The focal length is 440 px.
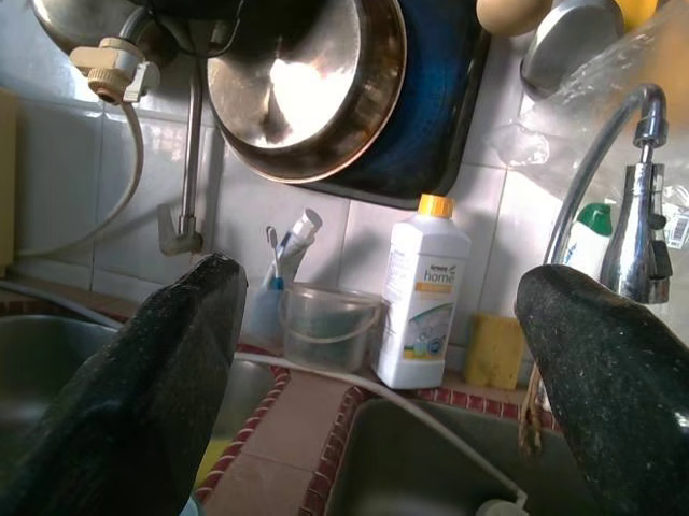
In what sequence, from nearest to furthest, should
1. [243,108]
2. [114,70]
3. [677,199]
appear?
[114,70], [677,199], [243,108]

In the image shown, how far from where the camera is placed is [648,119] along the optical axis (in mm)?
342

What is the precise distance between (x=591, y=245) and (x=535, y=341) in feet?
1.478

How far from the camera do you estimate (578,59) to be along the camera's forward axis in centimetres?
45.0

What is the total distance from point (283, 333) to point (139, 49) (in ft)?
1.163

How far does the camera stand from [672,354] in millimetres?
62

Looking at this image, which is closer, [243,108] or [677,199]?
[677,199]

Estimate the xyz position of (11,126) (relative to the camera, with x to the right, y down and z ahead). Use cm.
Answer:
(-47.7, -17.8, 61.3)

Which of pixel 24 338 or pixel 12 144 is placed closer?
pixel 24 338

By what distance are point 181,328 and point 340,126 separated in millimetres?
445

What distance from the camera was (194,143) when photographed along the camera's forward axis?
1.893ft

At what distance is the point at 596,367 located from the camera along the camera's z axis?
72mm

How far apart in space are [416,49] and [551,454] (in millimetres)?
482

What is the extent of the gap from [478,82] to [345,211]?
229mm

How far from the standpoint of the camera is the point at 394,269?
50.7cm

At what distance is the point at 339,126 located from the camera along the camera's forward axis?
48.4 centimetres

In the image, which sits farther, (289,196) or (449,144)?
(289,196)

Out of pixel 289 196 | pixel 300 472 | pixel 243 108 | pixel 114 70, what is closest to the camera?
pixel 300 472

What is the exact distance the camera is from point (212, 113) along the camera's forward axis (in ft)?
1.944

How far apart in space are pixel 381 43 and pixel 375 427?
0.427m

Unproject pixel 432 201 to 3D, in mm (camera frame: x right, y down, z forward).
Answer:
(98, -57, 492)

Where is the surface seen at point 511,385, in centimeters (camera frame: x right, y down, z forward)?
(20.7, 16.8, 54.0)

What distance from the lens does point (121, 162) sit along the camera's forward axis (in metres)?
0.626
